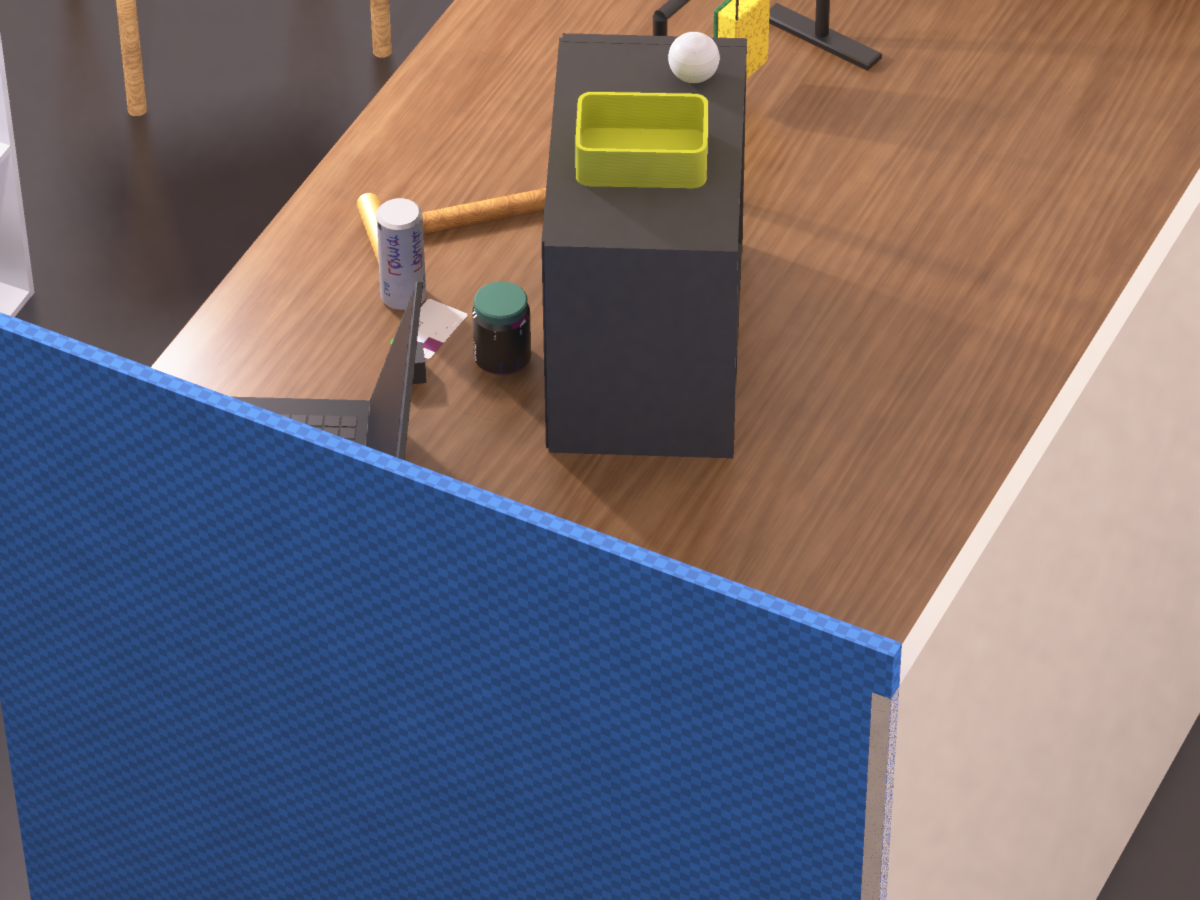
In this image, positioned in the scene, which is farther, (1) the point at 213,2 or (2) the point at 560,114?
(1) the point at 213,2

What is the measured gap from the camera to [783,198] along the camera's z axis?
5.389 meters

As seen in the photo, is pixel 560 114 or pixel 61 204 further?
pixel 61 204

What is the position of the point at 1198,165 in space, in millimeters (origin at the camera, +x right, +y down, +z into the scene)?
(717, -341, 5425)

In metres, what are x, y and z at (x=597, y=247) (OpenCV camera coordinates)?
(-0.003, -0.217, 4.866)

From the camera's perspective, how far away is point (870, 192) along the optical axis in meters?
5.396

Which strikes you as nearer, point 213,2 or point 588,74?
point 588,74

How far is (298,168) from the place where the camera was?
6.592 metres

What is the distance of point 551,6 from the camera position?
18.506ft

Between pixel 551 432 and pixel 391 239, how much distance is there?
1.003 feet

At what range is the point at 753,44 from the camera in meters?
5.443

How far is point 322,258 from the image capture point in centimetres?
532.1

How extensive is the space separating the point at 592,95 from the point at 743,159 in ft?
1.022

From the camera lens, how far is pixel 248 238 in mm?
6487

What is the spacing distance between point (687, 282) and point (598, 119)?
0.227 m

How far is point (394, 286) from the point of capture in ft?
17.152

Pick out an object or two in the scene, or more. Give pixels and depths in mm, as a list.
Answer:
- card (437, 325): 5239 mm
- bin (641, 140): 4983 mm

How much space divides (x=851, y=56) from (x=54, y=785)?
132.1cm
